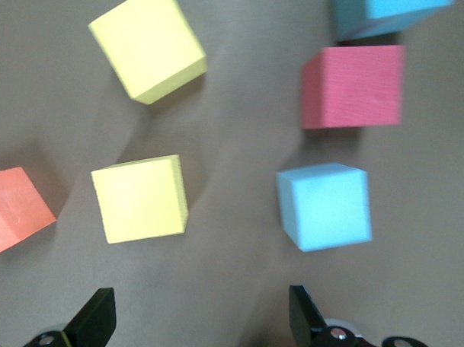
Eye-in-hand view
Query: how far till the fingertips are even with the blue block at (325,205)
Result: 81 mm
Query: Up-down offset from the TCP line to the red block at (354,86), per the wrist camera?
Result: up by 127 mm
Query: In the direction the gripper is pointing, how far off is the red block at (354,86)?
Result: 76 mm
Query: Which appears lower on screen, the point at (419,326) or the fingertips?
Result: the point at (419,326)
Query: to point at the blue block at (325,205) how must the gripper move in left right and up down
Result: right by 97 mm and up by 32 mm
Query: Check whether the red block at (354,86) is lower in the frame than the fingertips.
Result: no
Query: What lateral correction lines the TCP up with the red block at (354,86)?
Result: right by 114 mm
